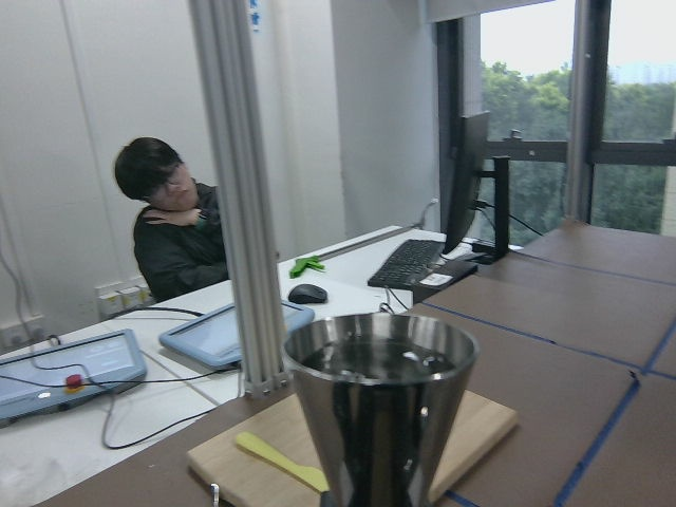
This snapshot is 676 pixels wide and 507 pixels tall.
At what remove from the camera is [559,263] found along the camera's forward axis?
3.882 ft

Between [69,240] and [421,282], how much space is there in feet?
6.01

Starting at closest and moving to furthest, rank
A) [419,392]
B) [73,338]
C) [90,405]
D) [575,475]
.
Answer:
[419,392] < [575,475] < [90,405] < [73,338]

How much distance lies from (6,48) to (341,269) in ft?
5.57

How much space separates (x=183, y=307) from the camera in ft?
4.16

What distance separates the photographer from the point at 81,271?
235.6cm

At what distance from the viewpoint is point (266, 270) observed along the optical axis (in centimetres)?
65.8

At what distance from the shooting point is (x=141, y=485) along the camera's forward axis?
53.8 centimetres

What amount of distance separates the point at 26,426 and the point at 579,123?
59.61 inches

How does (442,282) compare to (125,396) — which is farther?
(442,282)

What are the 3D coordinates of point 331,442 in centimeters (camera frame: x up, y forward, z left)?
(-7.6, 20.0, 0.3)

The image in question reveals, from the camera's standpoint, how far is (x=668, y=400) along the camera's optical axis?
64.7cm

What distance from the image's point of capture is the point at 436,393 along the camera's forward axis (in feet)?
0.59

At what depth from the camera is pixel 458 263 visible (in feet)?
4.33

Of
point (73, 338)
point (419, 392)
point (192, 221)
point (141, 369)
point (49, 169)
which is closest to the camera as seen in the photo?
point (419, 392)

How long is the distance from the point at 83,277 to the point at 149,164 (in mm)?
1168

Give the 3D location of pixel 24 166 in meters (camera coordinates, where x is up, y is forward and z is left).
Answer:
(0.389, 2.112, 1.355)

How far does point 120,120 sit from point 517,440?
2.34 m

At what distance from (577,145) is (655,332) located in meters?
0.77

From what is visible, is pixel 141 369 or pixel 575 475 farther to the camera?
pixel 141 369

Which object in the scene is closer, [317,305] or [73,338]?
[73,338]

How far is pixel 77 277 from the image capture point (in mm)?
2350

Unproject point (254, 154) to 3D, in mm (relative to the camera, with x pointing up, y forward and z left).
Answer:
(127, 615, 106)
